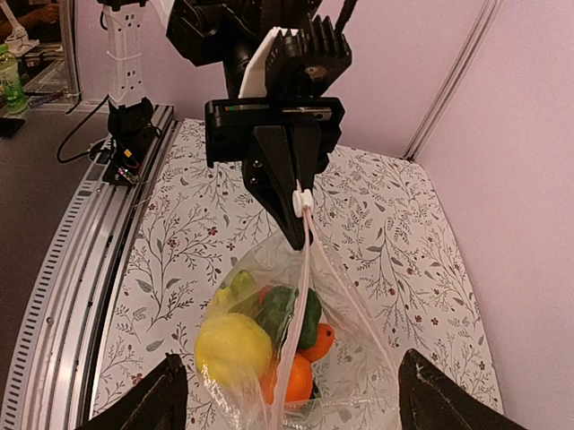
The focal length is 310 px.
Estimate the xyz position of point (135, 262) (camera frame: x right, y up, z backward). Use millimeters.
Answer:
(-252, -83, -458)

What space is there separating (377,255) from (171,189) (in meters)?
0.43

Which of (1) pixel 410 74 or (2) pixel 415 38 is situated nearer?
(2) pixel 415 38

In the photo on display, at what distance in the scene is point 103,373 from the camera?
33.1cm

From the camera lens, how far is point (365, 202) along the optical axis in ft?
2.26

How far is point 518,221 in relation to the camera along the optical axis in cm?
50.2

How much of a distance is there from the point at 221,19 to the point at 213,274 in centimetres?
37.7

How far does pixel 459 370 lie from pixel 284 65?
580mm

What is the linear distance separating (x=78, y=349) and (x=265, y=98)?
42.6cm

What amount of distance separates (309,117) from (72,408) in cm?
45.9

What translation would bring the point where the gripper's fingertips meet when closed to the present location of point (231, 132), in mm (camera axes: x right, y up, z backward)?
(-38, 105, -97)

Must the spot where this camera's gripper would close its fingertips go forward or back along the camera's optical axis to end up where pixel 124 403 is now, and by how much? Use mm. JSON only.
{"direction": "back", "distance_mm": 33}

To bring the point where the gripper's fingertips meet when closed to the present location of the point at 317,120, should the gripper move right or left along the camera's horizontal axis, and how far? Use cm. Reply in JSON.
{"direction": "right", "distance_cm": 2.0}

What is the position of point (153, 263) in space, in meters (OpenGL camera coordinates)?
(-0.222, -0.084, -0.467)

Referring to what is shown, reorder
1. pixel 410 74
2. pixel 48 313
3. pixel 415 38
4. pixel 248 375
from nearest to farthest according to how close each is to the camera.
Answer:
pixel 248 375
pixel 48 313
pixel 415 38
pixel 410 74

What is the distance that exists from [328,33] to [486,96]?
699mm

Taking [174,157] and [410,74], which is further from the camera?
[410,74]

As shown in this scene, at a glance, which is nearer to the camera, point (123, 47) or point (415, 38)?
point (123, 47)

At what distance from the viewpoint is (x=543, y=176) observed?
44.5 cm

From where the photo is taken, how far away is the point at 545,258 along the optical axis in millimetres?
424

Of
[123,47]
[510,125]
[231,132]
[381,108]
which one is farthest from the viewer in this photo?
[381,108]

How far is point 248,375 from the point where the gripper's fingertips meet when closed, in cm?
15.9

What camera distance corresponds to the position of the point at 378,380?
0.42m

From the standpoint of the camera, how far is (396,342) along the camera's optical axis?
0.47 m

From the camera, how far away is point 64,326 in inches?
13.85

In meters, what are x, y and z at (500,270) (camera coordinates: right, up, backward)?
(0.450, -0.123, -0.535)

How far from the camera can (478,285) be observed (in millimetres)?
588
